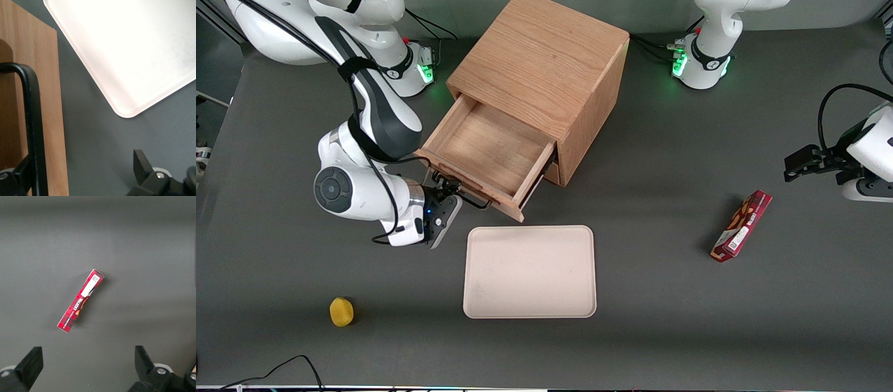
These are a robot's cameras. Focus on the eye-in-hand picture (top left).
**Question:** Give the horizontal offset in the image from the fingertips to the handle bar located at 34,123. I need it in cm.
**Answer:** Left by 3.7 centimeters.

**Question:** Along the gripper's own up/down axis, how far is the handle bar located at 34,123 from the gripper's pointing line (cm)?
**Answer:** Up by 3.8 centimeters.

